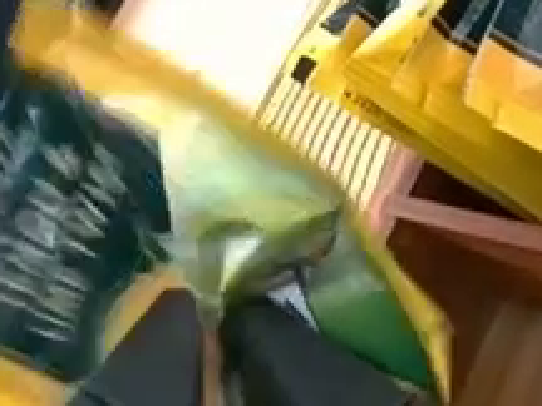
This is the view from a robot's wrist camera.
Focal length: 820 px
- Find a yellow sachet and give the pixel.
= x=94, y=206
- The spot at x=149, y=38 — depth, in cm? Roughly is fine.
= 35
